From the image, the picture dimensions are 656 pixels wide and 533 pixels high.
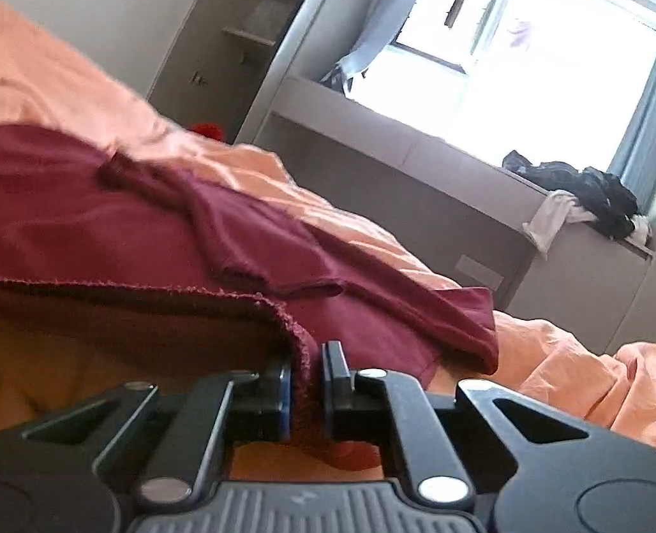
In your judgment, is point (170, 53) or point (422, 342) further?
point (170, 53)

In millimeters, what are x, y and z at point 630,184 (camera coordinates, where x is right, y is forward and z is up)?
(1545, 2034, 396)

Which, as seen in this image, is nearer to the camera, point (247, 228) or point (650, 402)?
point (247, 228)

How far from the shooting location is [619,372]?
0.472 metres

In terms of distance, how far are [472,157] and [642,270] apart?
0.873 m

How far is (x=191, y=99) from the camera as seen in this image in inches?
94.01

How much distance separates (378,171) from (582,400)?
2.242m

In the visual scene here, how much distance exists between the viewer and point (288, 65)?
6.924ft

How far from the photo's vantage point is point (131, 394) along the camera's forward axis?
8.4 cm

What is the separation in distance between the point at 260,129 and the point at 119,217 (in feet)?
6.557

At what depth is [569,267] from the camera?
5.733ft

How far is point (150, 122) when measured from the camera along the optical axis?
1.070m

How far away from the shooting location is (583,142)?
2400 millimetres

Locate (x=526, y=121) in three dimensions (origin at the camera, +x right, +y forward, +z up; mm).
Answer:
(1184, 2553, 847)

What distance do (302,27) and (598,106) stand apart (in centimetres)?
178.0

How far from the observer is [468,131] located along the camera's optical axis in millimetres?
2640

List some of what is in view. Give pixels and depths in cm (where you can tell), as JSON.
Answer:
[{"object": "orange duvet", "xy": [45, 90]}, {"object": "dark red garment", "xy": [122, 237], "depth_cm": 25.1}]

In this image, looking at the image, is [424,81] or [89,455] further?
[424,81]
